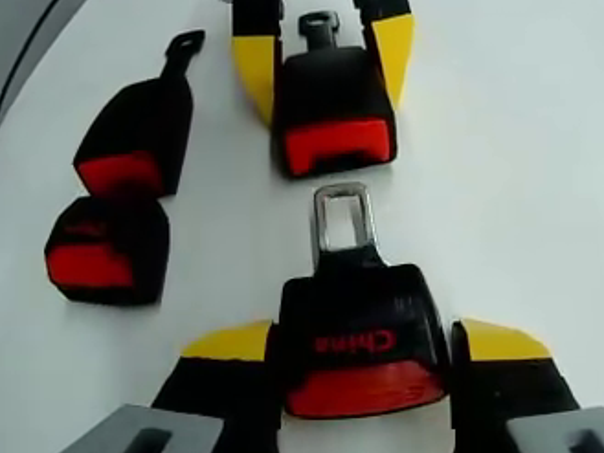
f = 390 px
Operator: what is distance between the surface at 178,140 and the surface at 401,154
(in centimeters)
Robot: Looks like 11.1 cm.
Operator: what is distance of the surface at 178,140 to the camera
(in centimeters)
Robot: Close to 18.9 cm.
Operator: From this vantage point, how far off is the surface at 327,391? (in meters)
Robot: I'd estimate 0.105 m.
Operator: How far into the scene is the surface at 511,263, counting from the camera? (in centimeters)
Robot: 14.0 cm.
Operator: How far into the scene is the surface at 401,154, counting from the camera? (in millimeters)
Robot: About 179 mm.
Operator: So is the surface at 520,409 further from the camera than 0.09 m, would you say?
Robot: no
